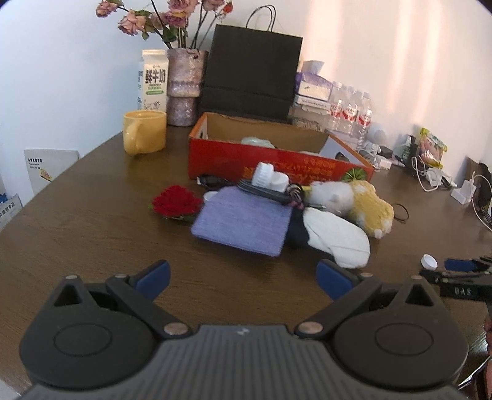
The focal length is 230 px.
Real dimensions only: which is smaller, the red flower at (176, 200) or the purple cloth at (238, 218)?
Answer:
the red flower
which way does the purple cloth at (238, 218) need to move to get to the yellow mug? left or right?
Answer:
left
To be placed on the red flower, does the yellow mug have to go down or up in the frame?
Answer:
down
With respect to the camera, is the yellow mug moved farther or closer when it's brought to the purple cloth at (238, 218)?
Answer:
closer
Up or down in the image: which way must the purple cloth at (238, 218) move to reach the yellow mug?
Answer:
up
To be placed on the purple cloth at (238, 218), does the red cardboard box at (217, 153) have to go down or up in the frame?
Answer:
down
